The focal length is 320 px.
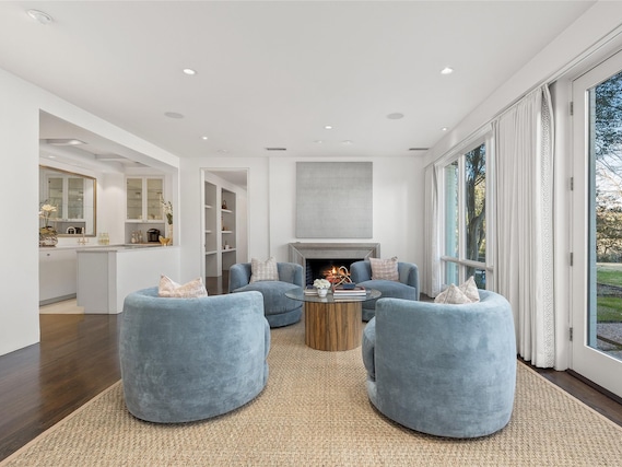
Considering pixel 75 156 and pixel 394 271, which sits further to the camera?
pixel 75 156

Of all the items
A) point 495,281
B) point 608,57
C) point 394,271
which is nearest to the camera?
point 608,57

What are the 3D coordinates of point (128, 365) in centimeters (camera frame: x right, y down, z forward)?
(-111, 80, 197)

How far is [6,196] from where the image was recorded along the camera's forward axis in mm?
3211

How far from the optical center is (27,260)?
341 centimetres

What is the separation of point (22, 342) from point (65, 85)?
2.71 meters

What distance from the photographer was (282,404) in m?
2.13

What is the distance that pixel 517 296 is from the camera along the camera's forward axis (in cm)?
301

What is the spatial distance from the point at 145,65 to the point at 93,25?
1.80 ft

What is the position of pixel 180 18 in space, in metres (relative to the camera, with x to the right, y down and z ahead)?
(-0.94, -1.56, 2.34)

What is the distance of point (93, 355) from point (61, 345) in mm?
606

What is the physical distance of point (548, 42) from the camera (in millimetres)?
2540

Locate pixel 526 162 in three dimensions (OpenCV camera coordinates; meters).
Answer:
(2.00, -0.66, 2.87)

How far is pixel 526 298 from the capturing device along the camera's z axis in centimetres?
286

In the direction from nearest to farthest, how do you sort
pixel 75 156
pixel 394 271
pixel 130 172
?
pixel 394 271, pixel 75 156, pixel 130 172

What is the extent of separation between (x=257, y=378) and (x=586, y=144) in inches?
121

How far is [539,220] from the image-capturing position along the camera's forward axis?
8.86 feet

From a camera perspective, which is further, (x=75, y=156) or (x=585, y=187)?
(x=75, y=156)

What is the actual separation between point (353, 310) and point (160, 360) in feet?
6.04

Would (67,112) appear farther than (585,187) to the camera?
Yes

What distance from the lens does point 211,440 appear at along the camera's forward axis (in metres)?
1.78

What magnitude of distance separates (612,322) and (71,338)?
5111 millimetres

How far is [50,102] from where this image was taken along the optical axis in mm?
3680
